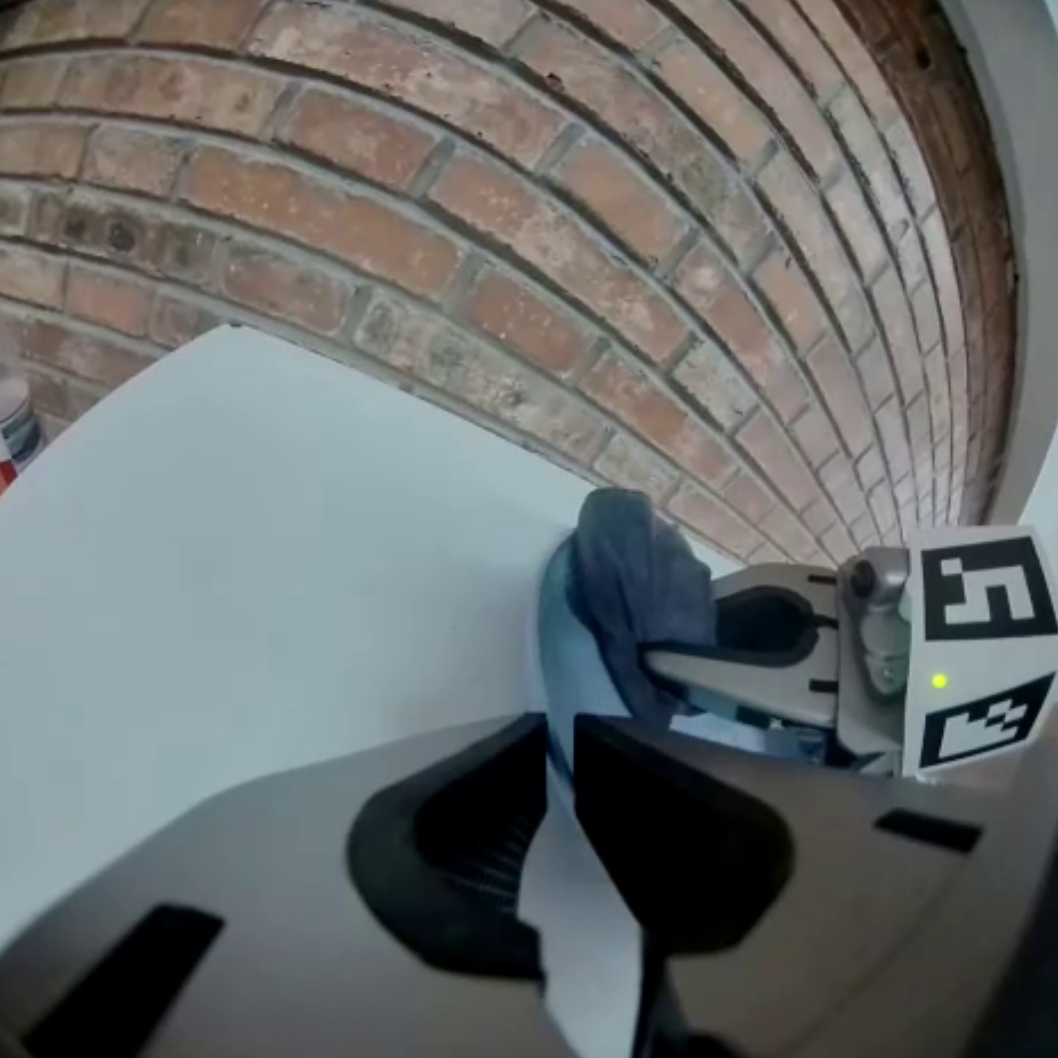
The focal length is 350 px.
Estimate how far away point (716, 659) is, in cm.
15.8
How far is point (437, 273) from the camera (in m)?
0.208
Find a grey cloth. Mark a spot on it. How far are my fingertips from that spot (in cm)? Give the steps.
Where the fingertips would meet: pixel (577, 711), depth ≈ 11.0 cm
Grey cloth: pixel (638, 581), depth ≈ 17.9 cm
Forward = object depth − fingertip depth = 17.9 − 11.0 = 6.9 cm
Right of the fingertips ≈ 3.6 cm
Down from the fingertips ≈ -3.8 cm
Distance = √(forward² + right² + down²) = √(6.9² + 3.6² + (-3.8)²) = 8.7 cm
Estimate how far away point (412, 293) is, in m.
0.214
